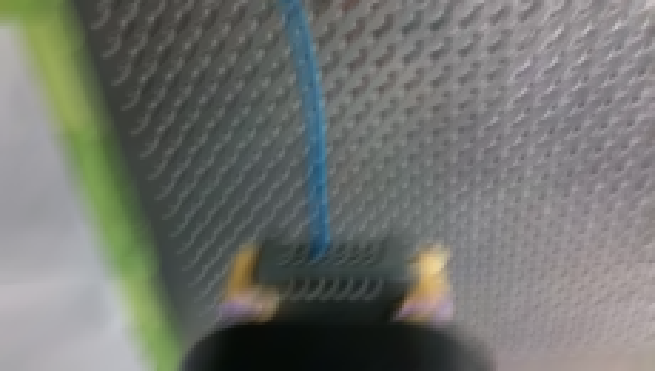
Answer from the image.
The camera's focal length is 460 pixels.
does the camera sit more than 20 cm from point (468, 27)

Yes

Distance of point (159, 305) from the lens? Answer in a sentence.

The range from the camera to point (159, 305) is 47.3 cm.

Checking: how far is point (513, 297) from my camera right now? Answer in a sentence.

The camera is separated from point (513, 297) by 46.1 cm.

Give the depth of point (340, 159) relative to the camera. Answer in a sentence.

In camera coordinates, point (340, 159) has a depth of 38.5 cm.

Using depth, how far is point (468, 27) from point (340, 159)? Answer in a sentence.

Point (468, 27) and point (340, 159) sit about 13.8 cm from each other.

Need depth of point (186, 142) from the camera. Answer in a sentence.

Looking through the camera, point (186, 142) is about 37.3 cm away.

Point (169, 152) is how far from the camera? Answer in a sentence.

The scene depth at point (169, 152) is 37.8 cm.

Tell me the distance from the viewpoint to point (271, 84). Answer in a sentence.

Point (271, 84) appears at a camera distance of 34.6 cm.

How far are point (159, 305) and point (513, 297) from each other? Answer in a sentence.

Taking depth into account, point (159, 305) and point (513, 297) are 35.4 cm apart.

